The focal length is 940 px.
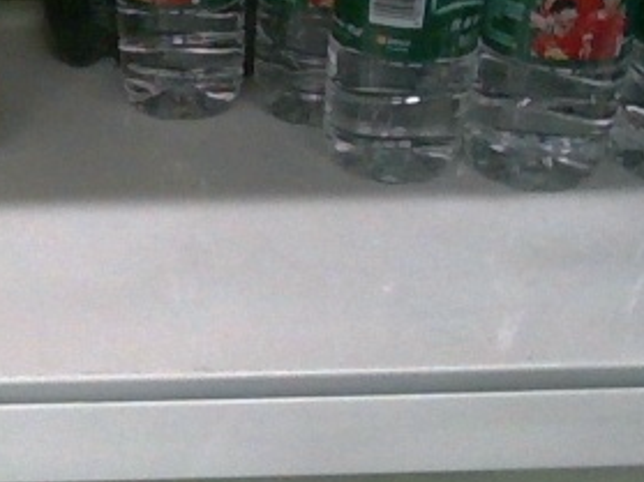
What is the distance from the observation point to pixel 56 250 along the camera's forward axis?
36.1 centimetres

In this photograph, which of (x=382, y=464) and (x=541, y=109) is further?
(x=541, y=109)

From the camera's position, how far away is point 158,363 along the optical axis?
31.1 cm

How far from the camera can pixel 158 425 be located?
302mm

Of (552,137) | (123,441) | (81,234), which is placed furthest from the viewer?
(552,137)

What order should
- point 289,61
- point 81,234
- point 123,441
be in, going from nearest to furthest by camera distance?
point 123,441 < point 81,234 < point 289,61

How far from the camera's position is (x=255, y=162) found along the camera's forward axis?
43.4 cm

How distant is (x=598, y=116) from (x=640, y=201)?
4.3 cm

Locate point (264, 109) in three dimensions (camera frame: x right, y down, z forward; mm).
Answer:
(-31, -68, 481)

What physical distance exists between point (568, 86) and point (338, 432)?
179 millimetres

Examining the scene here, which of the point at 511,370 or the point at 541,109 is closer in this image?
the point at 511,370

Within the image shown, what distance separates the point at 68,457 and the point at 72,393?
0.83 inches

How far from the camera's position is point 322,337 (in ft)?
1.081

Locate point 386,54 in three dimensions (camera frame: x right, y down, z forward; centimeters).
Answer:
(2.5, -7.7, 38.7)

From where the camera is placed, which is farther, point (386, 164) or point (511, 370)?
point (386, 164)

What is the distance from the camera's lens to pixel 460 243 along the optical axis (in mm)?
387

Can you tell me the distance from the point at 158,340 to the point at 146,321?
0.038 feet

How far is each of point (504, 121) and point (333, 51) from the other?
0.258ft

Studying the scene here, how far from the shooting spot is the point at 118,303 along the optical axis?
0.337m

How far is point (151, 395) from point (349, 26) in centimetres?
17.7

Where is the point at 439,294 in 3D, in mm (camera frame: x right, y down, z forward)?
(42, 20, 356)

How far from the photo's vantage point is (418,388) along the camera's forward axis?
0.321 m

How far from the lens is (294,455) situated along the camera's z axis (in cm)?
31.3
